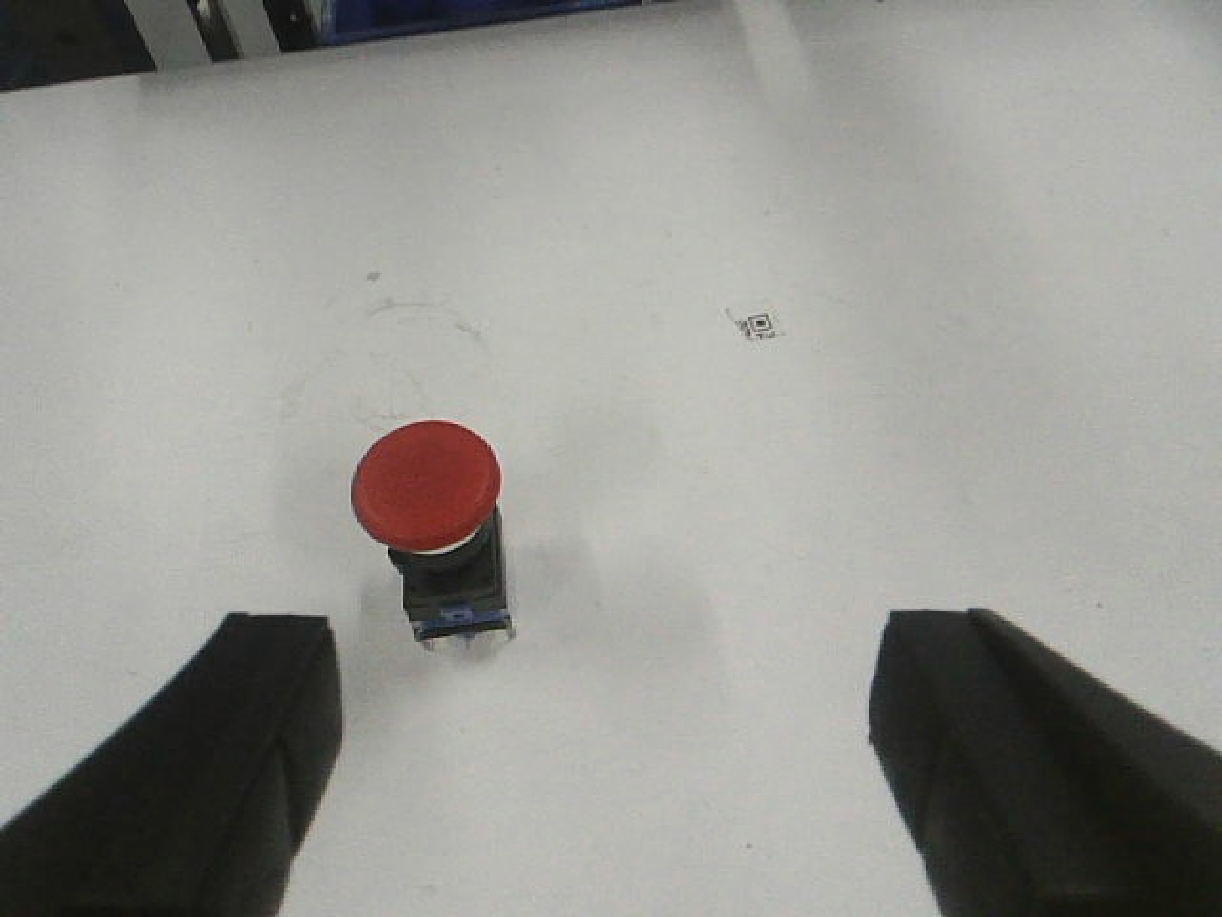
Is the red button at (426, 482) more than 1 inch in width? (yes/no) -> yes
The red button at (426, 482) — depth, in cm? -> I'd estimate 24.8 centimetres.
